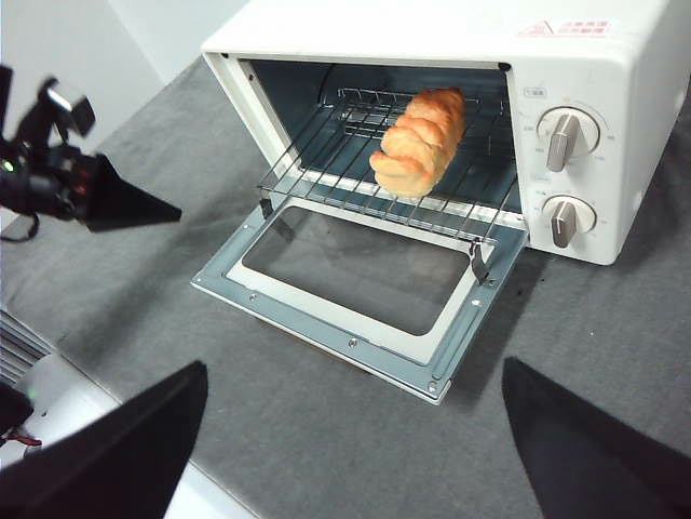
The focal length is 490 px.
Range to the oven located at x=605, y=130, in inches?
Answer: 11.2 in
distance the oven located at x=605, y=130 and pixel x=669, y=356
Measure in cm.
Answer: 17.5 cm
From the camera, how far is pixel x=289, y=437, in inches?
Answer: 15.8 in
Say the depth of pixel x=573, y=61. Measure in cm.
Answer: 26.4 cm
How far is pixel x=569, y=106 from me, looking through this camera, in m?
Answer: 0.286 m
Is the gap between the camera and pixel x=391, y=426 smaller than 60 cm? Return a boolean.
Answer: true
